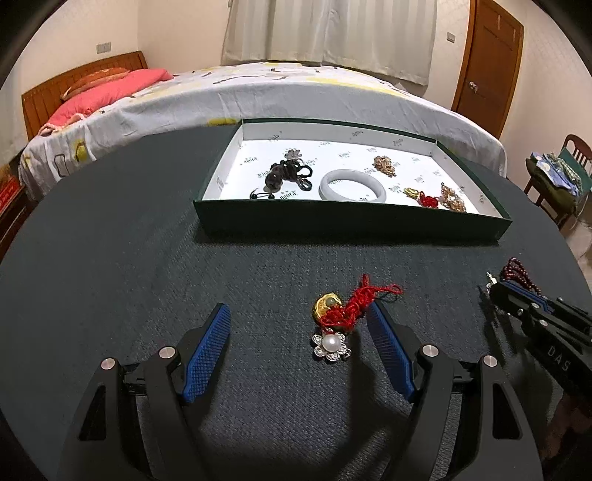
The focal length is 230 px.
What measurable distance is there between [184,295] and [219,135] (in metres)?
0.342

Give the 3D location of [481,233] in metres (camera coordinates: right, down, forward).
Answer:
(0.199, -0.016, 0.187)

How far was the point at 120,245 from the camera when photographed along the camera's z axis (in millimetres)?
165

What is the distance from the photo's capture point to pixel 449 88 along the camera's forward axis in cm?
133.1

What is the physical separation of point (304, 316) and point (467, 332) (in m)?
0.126

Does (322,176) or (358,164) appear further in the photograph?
(358,164)

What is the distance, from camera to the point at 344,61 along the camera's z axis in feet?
4.188

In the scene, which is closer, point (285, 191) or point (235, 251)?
point (235, 251)

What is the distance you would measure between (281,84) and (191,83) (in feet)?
1.553

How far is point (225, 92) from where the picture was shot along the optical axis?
0.420 metres

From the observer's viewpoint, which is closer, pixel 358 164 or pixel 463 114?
pixel 358 164

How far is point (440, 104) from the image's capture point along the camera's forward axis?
1.474 m

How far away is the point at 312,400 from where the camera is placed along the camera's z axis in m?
0.102

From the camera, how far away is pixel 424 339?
0.417 ft

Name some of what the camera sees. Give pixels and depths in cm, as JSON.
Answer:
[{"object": "pearl flower brooch", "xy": [332, 346], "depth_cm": 11.8}]

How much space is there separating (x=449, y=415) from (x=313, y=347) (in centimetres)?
10.4

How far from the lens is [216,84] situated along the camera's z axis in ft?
1.479

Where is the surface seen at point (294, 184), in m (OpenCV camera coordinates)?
(-0.005, -0.066, 0.231)
